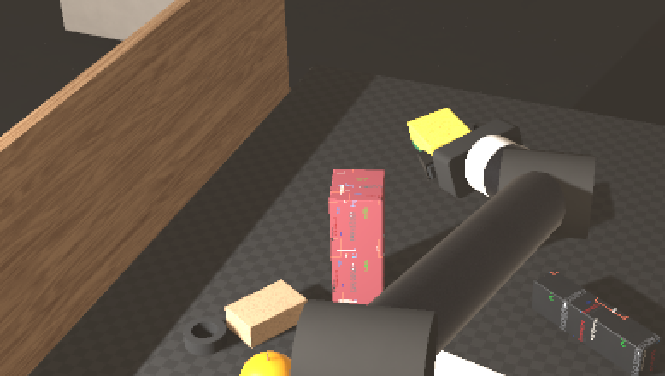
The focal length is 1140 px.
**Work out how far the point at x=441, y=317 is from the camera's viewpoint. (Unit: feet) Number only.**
3.0

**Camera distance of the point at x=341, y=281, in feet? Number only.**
4.8

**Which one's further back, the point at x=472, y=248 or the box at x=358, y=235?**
box at x=358, y=235

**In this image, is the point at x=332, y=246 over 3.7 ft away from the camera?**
Yes.

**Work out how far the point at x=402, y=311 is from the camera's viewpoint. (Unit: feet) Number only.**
2.8

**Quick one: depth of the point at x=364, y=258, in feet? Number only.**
4.7

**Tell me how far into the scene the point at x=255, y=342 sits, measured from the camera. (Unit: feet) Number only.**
4.7

